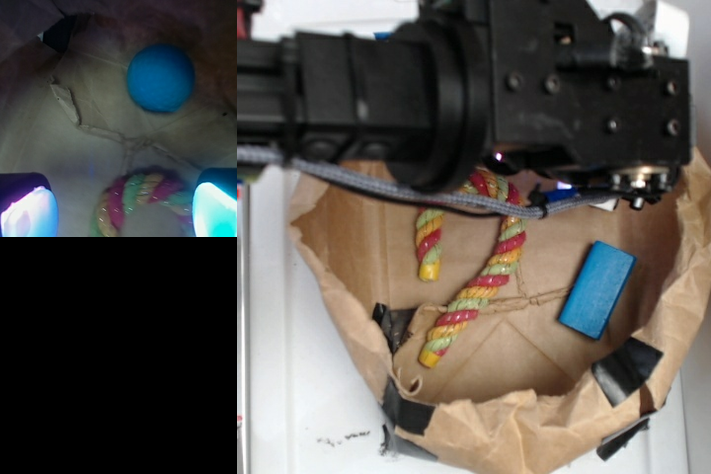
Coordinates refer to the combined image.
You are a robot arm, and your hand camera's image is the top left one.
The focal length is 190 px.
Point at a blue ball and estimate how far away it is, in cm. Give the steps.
Location: (161, 77)
Opposite edges: (126, 78), (194, 78)
Span in pixels = 194 − 126 = 68 px
Real span ≈ 3.9 cm
Depth = focal length × real span / span in pixels = 190 × 3.9 / 68 = 10.9 cm
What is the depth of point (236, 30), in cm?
8.5
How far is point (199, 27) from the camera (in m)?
0.095
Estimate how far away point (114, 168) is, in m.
0.119
